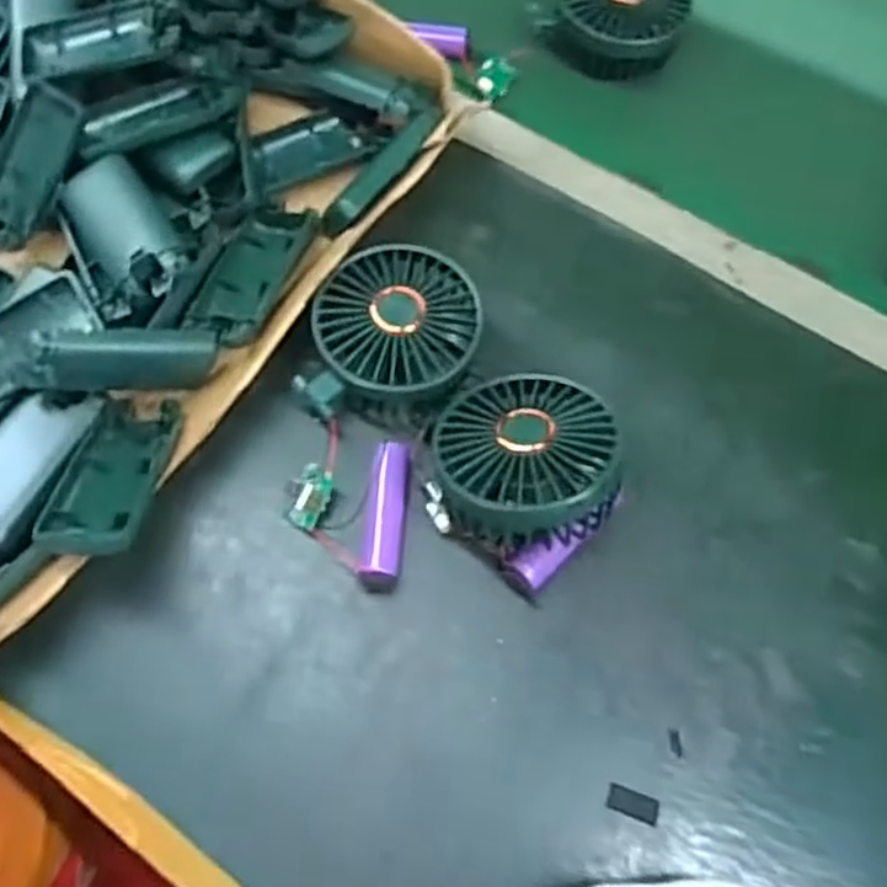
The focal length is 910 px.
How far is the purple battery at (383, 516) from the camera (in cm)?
45.4
